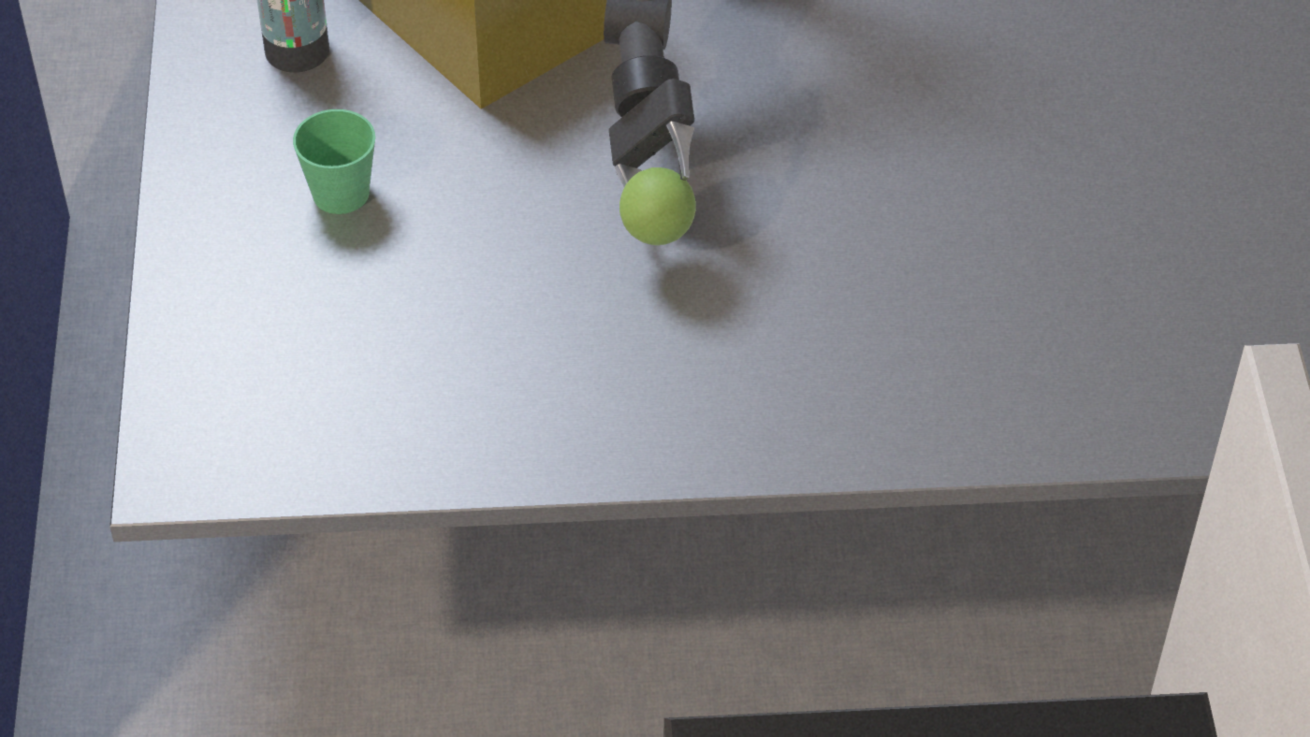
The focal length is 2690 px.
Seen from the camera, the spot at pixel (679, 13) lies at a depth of 10 feet.
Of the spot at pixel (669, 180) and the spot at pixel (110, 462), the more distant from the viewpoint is the spot at pixel (110, 462).
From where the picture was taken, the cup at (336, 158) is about 10 feet away.
